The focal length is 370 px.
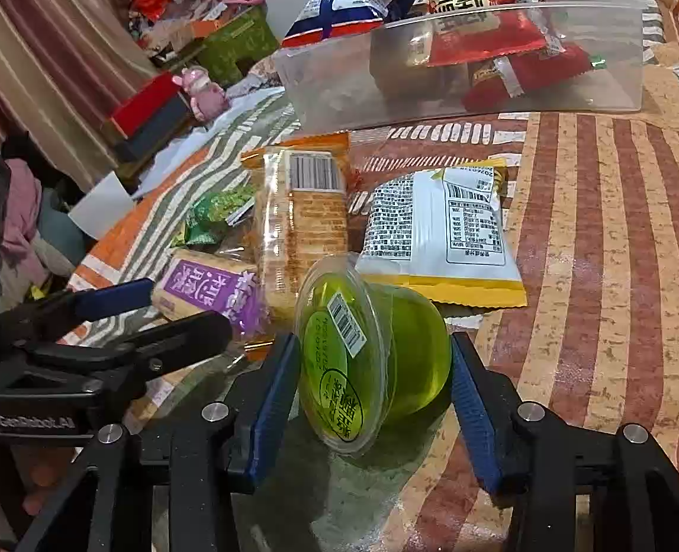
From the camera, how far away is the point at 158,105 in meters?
1.019

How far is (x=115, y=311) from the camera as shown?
19.5 centimetres

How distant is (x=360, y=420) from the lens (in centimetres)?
9.2

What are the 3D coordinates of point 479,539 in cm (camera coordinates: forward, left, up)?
(6.9, -3.3, -6.6)

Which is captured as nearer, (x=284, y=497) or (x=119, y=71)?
(x=284, y=497)

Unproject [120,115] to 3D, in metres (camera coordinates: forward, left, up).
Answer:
(0.930, 0.708, 0.489)

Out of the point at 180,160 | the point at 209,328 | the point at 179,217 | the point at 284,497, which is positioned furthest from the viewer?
the point at 180,160

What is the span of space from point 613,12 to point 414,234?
181 millimetres

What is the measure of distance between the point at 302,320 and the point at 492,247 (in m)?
0.074

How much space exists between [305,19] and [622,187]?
22.9 centimetres

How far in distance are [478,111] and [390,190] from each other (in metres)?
0.117

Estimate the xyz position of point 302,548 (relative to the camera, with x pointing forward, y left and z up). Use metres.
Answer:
(0.084, 0.012, -0.079)

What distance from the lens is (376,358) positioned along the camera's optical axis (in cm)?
8.9

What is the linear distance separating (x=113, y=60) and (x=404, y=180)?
1916mm

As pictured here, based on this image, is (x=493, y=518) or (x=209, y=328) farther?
(x=209, y=328)

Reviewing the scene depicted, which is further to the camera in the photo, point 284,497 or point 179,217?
point 179,217

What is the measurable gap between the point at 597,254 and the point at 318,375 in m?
0.113

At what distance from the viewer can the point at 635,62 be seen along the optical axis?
0.443ft

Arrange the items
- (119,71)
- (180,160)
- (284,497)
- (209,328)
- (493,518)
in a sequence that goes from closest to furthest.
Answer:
(493,518)
(284,497)
(209,328)
(180,160)
(119,71)

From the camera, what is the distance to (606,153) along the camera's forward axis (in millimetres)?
149

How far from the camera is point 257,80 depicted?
3.432 ft

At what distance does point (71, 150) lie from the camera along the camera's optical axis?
1.259m

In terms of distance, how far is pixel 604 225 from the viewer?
12.4cm
